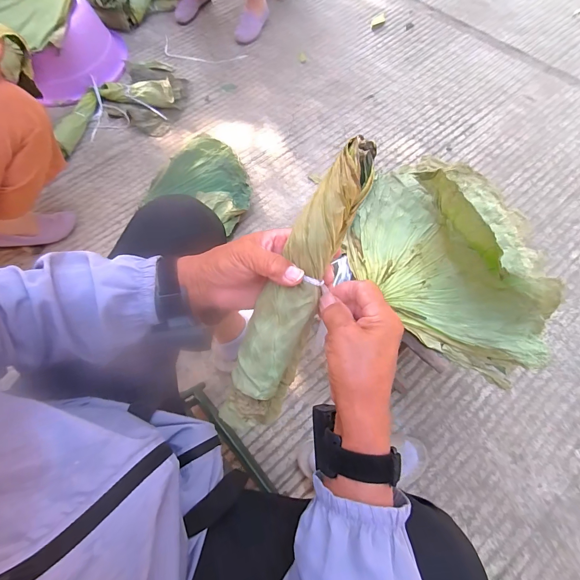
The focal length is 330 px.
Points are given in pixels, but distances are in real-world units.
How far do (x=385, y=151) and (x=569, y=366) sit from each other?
0.79 meters

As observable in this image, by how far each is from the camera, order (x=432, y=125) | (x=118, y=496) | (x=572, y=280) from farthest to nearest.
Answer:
(x=432, y=125) > (x=572, y=280) > (x=118, y=496)

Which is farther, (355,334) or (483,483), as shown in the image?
(483,483)

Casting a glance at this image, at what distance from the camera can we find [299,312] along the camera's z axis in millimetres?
348

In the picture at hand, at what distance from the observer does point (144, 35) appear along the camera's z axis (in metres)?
1.31

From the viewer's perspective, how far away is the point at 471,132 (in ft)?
3.58

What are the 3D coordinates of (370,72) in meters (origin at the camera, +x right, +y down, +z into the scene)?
(0.300, -0.807, 1.225)

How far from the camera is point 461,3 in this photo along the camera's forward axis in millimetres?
1333

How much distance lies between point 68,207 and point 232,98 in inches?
26.67

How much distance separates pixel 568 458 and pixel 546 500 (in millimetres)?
105

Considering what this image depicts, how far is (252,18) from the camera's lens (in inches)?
51.91

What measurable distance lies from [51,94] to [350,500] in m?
1.52

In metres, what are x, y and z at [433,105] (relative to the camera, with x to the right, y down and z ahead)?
(0.501, -0.647, 1.152)

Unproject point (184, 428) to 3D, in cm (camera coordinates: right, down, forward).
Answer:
(-13.4, 17.6, 42.0)

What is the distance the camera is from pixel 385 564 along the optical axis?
9.68 inches

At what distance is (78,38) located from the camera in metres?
1.12

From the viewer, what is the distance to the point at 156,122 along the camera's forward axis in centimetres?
115.3

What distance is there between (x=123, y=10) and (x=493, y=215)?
1485 millimetres

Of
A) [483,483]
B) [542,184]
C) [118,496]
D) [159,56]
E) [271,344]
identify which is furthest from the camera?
[159,56]

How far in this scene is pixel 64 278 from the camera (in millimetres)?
347

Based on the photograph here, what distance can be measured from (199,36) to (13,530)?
5.327 feet

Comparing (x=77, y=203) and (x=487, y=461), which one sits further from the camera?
(x=77, y=203)

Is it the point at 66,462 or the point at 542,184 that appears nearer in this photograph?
the point at 66,462
